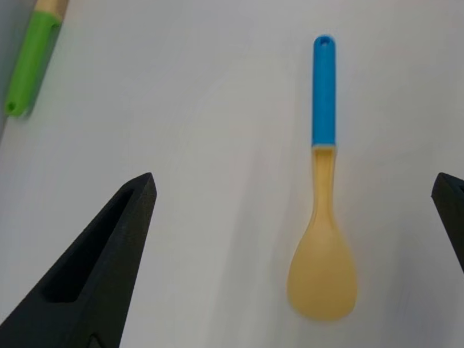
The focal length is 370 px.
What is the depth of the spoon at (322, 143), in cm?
23.2
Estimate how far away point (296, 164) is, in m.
0.238
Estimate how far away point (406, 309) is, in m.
0.219
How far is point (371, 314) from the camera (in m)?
0.222
